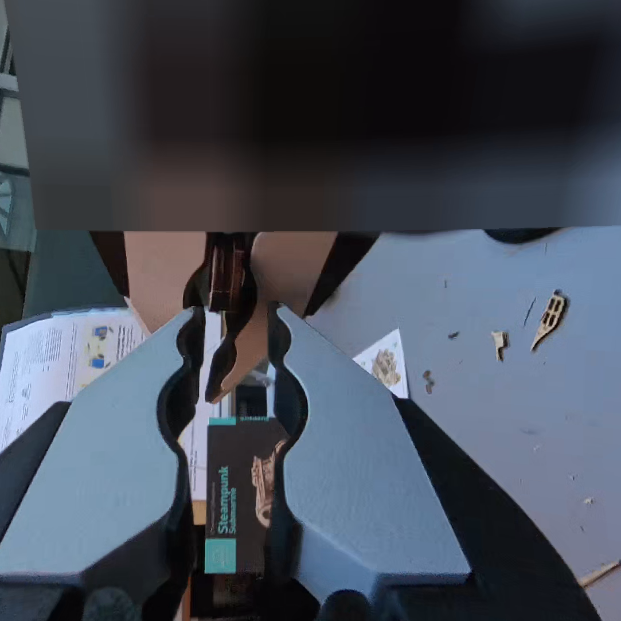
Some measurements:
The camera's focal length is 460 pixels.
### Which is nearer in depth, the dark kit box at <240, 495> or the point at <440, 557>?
The point at <440, 557>.

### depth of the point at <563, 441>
358 millimetres.

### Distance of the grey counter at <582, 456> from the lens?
344 millimetres.

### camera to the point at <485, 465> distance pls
413 millimetres.

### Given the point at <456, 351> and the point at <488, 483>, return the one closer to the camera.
The point at <488, 483>.

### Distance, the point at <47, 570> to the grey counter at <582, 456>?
368 millimetres.

